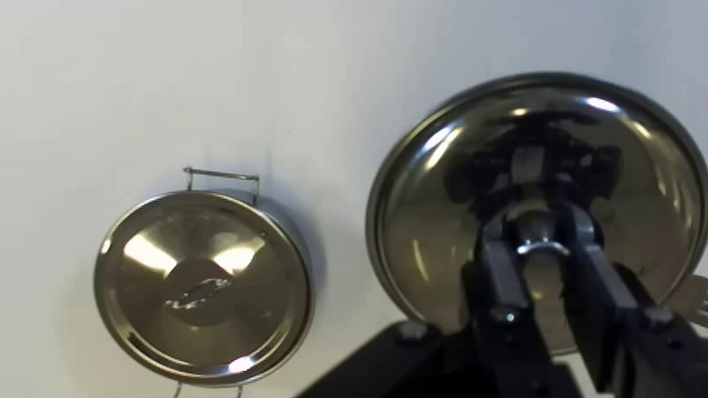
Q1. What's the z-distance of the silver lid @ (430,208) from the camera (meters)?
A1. The silver lid @ (430,208) sits about 0.195 m away.

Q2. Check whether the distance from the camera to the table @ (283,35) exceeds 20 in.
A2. no

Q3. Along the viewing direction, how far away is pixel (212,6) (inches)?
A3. 12.7 in or so.

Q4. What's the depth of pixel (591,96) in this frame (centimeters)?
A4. Looks like 17.7 cm.

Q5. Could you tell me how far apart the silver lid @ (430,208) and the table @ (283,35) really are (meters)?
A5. Approximately 0.162 m.

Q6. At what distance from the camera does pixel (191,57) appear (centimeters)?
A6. About 32.9 cm.

